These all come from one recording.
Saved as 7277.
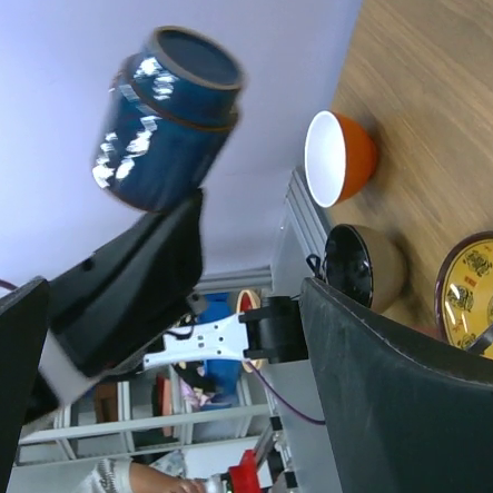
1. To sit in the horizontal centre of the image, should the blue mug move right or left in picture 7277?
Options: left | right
right
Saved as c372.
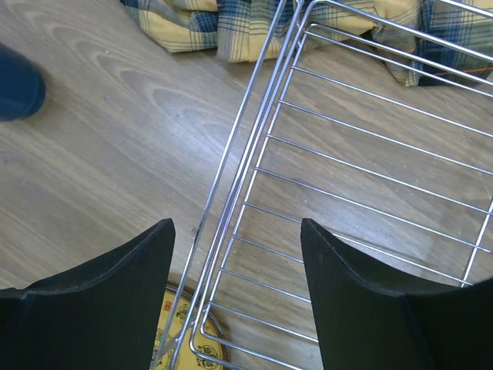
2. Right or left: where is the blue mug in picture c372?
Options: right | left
left
